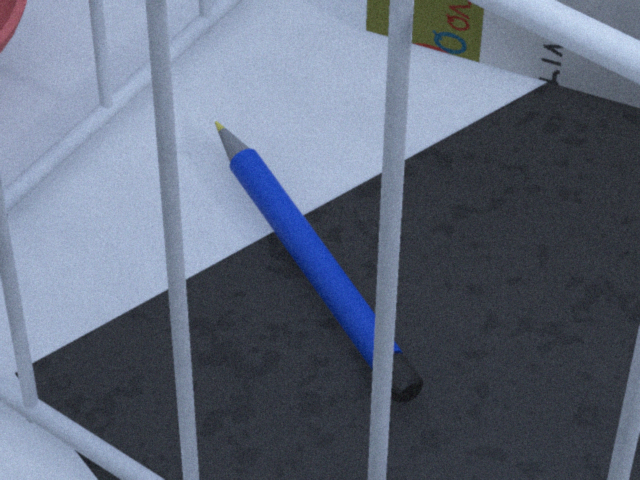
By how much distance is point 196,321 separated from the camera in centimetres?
54.0

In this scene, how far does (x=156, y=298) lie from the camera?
54.5cm

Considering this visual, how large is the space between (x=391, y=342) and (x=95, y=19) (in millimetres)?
199

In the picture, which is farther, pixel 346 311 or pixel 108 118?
pixel 108 118

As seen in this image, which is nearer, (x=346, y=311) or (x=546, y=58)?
(x=346, y=311)

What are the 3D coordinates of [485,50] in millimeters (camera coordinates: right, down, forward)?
(49, -56, 599)

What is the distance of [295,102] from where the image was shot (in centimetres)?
59.4

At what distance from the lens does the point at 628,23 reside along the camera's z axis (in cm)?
57.0

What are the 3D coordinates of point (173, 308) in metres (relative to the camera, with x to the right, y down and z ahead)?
(-0.031, 0.015, 0.432)

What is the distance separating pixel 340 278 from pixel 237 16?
0.381ft

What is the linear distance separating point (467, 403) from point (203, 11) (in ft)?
0.51

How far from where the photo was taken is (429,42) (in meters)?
0.61

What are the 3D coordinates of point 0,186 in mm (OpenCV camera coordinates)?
(-72, -12, 451)

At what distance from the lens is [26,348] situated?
49.5 cm

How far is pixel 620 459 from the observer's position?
36.5 centimetres

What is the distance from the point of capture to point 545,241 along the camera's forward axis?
0.56 meters

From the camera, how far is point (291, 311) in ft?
1.78

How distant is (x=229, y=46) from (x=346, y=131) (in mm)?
50

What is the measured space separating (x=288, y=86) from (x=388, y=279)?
231 millimetres

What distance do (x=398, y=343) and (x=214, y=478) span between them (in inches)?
2.53
